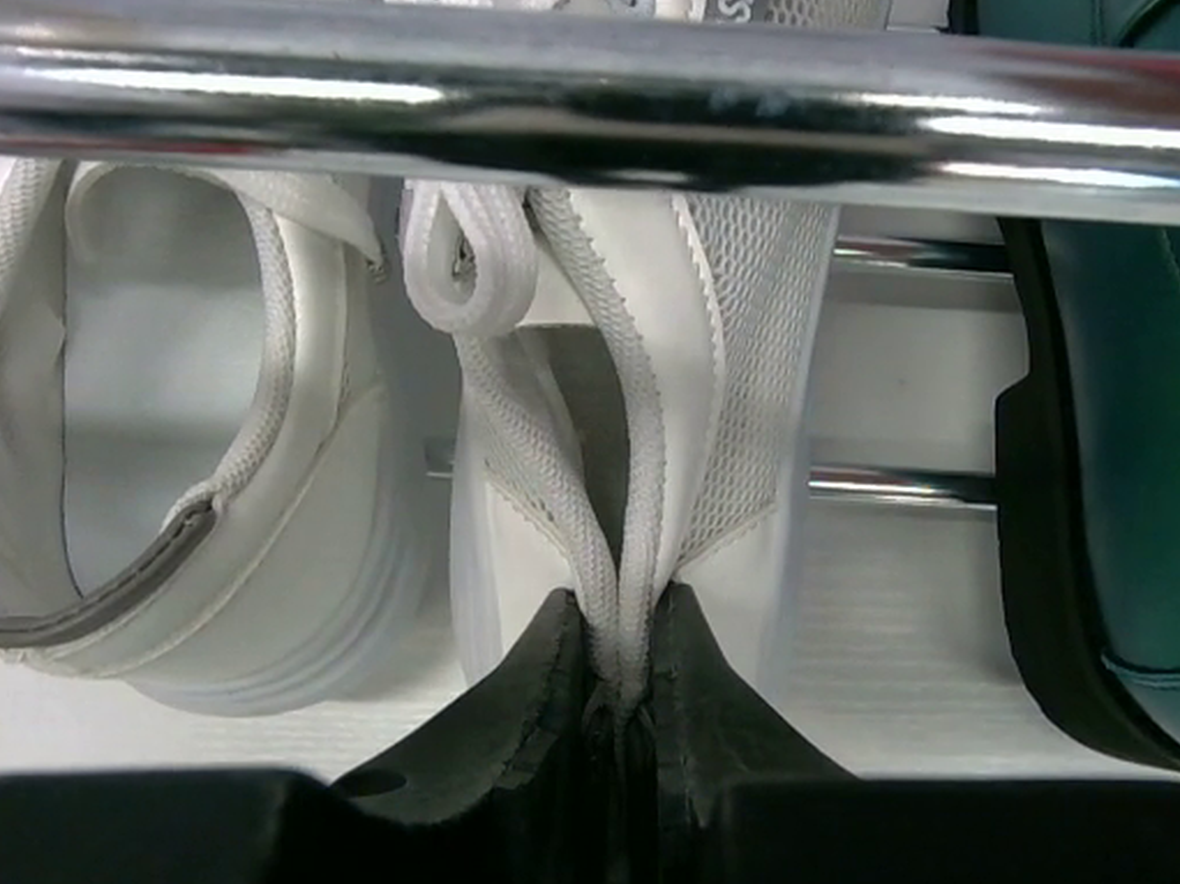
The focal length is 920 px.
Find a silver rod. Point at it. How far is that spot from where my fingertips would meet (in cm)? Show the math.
Where the fingertips would meet: at (625, 609), depth ≈ 14.9 cm
Silver rod: at (908, 121), depth ≈ 6.4 cm
Forward = object depth - fingertip depth = 6.4 - 14.9 = -8.5 cm
Right of the fingertips ≈ 2.3 cm
Down from the fingertips ≈ -4.5 cm
Total distance = √(forward² + right² + down²) = √((-8.5)² + 2.3² + (-4.5)²) = 9.9 cm
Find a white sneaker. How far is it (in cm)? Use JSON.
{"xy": [158, 358], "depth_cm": 17.2}
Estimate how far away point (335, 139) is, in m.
0.064
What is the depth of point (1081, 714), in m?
0.184
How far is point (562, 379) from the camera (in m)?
0.130
